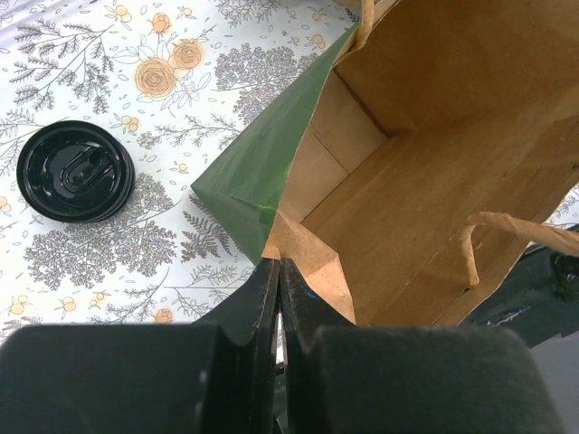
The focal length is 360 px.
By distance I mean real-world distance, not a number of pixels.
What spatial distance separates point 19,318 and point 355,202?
0.35m

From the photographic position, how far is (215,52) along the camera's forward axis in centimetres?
36.7

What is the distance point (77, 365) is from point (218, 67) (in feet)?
1.26

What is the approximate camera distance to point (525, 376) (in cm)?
3.1

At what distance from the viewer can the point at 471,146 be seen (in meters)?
0.25

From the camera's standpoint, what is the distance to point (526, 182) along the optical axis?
0.19 m

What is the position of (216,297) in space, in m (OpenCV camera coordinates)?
(-0.071, 0.084, 0.384)

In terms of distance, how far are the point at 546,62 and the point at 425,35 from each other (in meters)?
0.08

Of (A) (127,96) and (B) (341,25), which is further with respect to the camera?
(B) (341,25)

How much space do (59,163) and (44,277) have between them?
0.387ft

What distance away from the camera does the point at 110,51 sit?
348 millimetres

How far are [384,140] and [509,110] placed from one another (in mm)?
155

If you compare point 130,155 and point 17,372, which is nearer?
point 17,372

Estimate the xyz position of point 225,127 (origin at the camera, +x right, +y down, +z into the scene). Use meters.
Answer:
(-0.060, -0.099, 0.374)

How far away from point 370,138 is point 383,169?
6.8 cm

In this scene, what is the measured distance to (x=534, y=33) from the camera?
0.20 m

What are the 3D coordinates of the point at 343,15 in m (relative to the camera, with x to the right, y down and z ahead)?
(0.068, -0.227, 0.391)

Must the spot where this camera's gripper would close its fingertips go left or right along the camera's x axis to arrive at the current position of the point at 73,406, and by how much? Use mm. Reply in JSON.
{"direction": "left", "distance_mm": 16}

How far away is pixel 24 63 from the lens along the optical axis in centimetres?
33.5

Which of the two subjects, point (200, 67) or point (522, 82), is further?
point (200, 67)

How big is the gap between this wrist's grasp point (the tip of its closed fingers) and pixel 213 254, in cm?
24.3

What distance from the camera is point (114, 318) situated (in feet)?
1.20

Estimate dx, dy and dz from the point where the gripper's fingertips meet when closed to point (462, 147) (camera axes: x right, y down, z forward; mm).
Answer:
(134, -71, 109)

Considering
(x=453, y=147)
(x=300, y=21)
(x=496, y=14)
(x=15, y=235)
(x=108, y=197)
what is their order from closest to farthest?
1. (x=496, y=14)
2. (x=453, y=147)
3. (x=108, y=197)
4. (x=15, y=235)
5. (x=300, y=21)

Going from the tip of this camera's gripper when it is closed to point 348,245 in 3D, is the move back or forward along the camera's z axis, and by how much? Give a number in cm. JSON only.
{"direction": "forward", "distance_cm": 12.7}

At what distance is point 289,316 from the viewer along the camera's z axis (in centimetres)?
8.3

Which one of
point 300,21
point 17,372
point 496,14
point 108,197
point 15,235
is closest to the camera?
point 17,372
